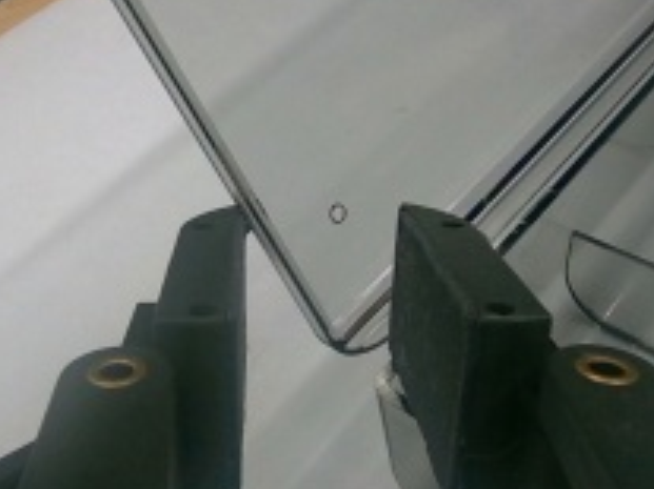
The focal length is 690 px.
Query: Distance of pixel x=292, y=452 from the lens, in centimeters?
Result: 15
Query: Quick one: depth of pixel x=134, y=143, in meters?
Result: 0.23
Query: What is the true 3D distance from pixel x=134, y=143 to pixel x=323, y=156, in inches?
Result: 6
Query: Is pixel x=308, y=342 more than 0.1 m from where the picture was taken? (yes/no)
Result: yes
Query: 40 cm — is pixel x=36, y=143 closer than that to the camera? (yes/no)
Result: yes
